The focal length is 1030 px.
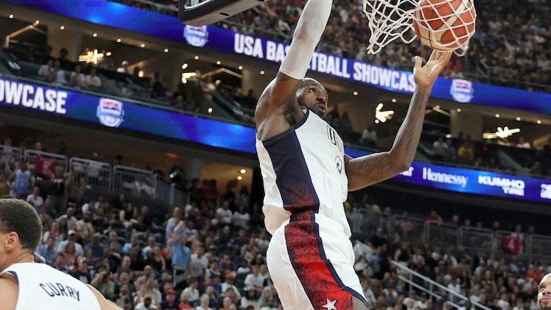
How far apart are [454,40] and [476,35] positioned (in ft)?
91.8

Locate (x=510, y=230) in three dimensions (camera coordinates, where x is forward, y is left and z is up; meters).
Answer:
(32.39, -7.47, -2.39)

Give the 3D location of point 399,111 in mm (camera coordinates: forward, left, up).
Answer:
(33717, -4061, 1440)

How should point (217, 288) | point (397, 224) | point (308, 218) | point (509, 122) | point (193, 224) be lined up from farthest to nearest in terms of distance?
point (509, 122)
point (397, 224)
point (193, 224)
point (217, 288)
point (308, 218)

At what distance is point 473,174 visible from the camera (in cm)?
3052

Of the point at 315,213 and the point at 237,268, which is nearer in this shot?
the point at 315,213

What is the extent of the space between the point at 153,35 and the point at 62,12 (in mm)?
2498

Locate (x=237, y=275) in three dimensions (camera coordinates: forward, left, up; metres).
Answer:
(20.31, 0.75, -2.37)

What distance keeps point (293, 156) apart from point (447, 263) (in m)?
20.5

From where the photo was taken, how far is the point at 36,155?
2426 cm

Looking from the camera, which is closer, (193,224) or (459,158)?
(193,224)

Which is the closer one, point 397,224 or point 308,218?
point 308,218

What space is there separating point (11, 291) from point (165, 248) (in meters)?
16.2

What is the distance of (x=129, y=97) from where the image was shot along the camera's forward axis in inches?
1075

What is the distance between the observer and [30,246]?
439cm

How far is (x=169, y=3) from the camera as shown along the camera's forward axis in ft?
93.9

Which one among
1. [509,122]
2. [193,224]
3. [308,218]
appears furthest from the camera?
[509,122]

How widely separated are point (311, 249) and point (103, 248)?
13.8 metres

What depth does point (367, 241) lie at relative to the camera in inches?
1015

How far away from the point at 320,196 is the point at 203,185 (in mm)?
22191

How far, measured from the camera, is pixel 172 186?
26575 millimetres

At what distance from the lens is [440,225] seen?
2857 centimetres

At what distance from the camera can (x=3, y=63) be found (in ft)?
85.3
